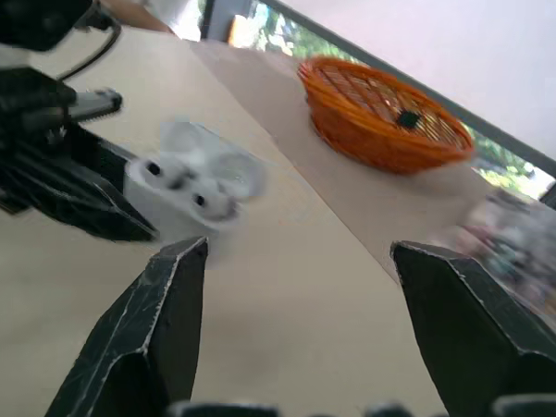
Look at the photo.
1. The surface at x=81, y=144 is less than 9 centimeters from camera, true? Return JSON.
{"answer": false}
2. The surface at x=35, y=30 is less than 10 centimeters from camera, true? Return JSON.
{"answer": false}
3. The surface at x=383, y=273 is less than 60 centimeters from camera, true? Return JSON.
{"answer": true}
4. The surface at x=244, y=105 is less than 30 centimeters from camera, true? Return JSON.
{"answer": false}
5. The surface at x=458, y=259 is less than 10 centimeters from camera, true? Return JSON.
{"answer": true}
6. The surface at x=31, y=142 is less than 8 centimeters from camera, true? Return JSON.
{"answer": false}
